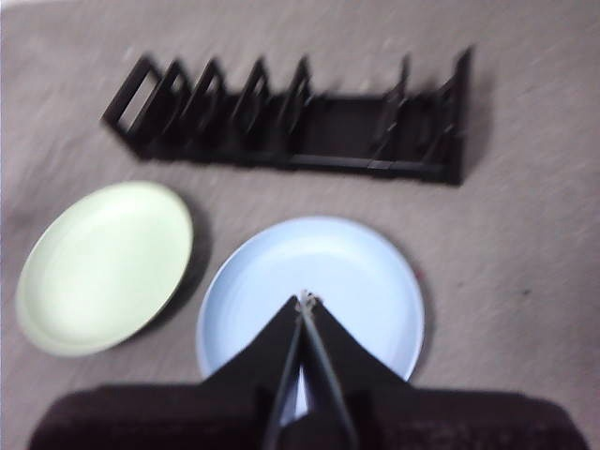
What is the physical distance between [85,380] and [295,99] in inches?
14.62

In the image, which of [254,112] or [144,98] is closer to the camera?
[254,112]

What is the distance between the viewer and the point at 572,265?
366mm

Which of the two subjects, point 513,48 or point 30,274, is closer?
point 30,274

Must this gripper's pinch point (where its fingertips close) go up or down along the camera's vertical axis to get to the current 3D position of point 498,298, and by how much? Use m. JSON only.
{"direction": "down", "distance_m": 0.039}

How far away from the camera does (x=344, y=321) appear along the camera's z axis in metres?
0.388

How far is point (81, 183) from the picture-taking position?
1.843ft

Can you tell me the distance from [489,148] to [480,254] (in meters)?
0.125

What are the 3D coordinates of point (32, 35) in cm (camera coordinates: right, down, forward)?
(-52.4, -35.9, 80.3)

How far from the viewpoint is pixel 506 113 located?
0.462 meters

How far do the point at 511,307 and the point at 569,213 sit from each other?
0.357ft

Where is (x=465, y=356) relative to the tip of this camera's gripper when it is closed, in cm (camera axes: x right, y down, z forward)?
(13.0, 8.4, 21.5)

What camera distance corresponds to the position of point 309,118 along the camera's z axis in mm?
516

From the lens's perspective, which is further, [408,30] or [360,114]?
[408,30]

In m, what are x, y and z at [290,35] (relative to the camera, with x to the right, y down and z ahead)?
(-0.026, -0.277, 0.623)

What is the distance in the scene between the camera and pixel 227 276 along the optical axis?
43.2 cm

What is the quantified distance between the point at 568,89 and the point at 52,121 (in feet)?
2.279

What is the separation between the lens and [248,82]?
0.477 m

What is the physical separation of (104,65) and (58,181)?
9.23 inches

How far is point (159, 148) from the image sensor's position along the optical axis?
1.734 ft

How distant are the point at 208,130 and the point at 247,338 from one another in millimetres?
267

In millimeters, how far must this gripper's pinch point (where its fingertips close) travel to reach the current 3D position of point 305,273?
290

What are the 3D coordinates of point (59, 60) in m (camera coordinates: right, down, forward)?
(-0.428, -0.282, 0.731)

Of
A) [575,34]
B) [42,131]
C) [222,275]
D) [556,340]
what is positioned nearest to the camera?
[556,340]

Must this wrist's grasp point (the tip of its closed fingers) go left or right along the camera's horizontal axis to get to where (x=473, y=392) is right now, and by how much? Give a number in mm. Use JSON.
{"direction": "right", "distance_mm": 23}

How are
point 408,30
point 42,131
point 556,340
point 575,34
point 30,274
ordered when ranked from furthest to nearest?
point 42,131 → point 408,30 → point 575,34 → point 30,274 → point 556,340

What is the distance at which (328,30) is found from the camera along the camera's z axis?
0.610m
